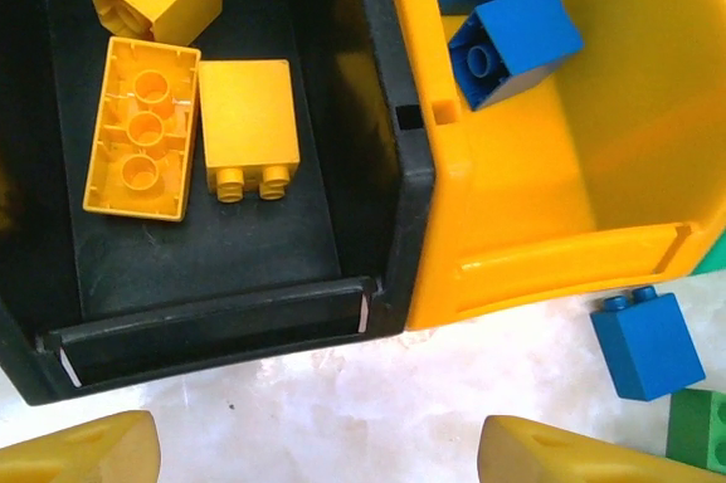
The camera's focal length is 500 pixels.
The lateral offset of the black plastic bin near [210, 330] from the gripper fingertips is 33 mm to the left.
In the gripper's forward direction, the gap from the tips to the black plastic bin near [210, 330] measures 55 mm.
